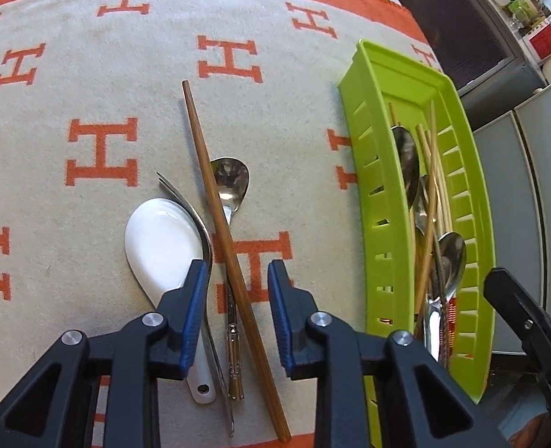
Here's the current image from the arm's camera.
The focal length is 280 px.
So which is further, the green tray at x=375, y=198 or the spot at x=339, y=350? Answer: The green tray at x=375, y=198
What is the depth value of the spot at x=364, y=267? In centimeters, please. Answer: Approx. 18.0 centimeters
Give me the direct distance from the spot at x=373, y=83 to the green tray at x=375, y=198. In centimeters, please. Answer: Approx. 7.4 centimeters
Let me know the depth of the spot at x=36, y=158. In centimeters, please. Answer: Approx. 11.7 centimeters
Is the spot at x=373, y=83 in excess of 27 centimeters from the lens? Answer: No
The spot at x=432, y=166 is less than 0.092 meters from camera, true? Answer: No
